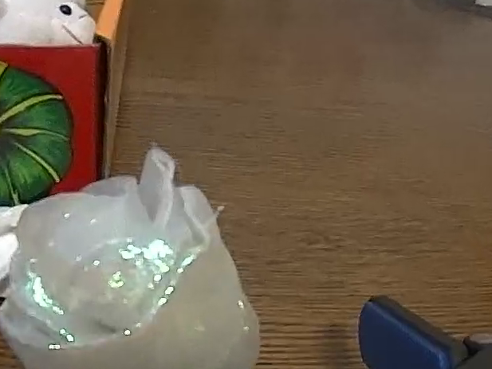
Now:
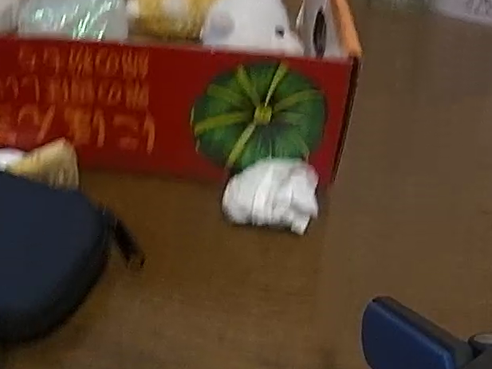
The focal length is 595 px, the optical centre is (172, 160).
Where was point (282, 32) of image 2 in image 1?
[70, 9]
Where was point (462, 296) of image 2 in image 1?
out of view
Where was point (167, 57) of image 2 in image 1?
out of view
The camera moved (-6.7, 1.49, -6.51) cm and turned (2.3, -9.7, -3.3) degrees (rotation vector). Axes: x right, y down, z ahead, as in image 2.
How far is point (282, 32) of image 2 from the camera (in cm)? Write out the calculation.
In image 1: (70, 9)
Lens distortion: too large to triangulate
Estimated depth ~ 36.3 cm
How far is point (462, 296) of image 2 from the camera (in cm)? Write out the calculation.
In image 1: out of view, so can't triangulate
Estimated depth ~ 22.2 cm
